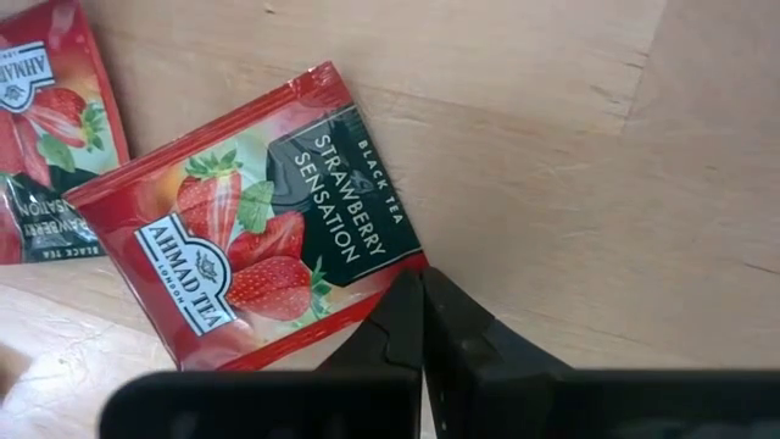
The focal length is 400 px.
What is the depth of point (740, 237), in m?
0.085
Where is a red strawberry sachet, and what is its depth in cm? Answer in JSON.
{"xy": [250, 224], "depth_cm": 9.9}
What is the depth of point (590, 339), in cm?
9.5
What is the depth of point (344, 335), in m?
0.108
